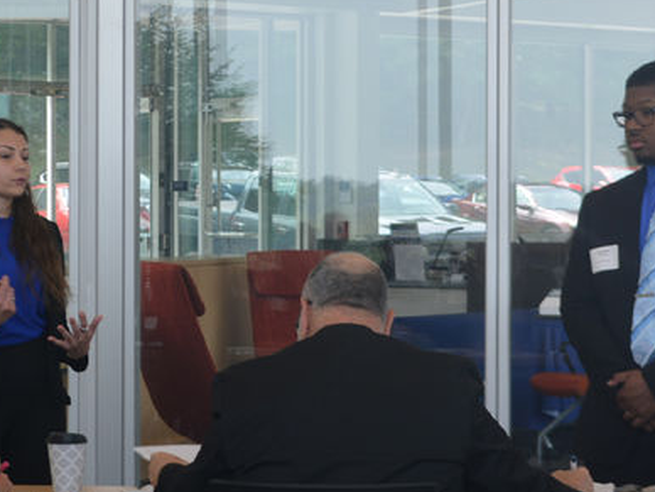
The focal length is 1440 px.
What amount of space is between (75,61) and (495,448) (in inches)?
122

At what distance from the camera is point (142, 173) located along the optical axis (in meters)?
5.50

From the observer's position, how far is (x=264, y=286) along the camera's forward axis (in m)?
5.47

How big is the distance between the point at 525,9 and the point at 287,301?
142 centimetres

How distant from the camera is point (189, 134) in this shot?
5464 millimetres

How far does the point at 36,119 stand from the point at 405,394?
305 cm

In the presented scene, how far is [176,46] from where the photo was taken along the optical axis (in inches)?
215

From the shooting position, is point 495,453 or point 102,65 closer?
point 495,453

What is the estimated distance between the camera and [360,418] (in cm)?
287

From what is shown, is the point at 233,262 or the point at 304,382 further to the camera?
the point at 233,262

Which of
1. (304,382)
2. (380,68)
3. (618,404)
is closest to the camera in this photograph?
(304,382)

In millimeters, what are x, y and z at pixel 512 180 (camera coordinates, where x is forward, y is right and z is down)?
(5407, 696, -248)

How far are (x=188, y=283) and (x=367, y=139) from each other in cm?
88

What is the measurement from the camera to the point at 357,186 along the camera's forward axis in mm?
5406

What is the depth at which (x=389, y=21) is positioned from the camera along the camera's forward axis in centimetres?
537

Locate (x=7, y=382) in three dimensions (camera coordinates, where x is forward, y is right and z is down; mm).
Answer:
(4234, -938, 401)

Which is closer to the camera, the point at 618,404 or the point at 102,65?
the point at 618,404

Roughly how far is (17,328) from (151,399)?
1.33 m

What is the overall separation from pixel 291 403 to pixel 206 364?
2642 millimetres

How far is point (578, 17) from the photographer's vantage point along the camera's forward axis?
5362 millimetres

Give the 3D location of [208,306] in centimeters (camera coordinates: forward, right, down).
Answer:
(550, -45, 23)

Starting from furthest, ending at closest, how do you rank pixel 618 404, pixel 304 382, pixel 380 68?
pixel 380 68 → pixel 618 404 → pixel 304 382

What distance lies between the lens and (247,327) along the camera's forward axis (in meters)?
5.48
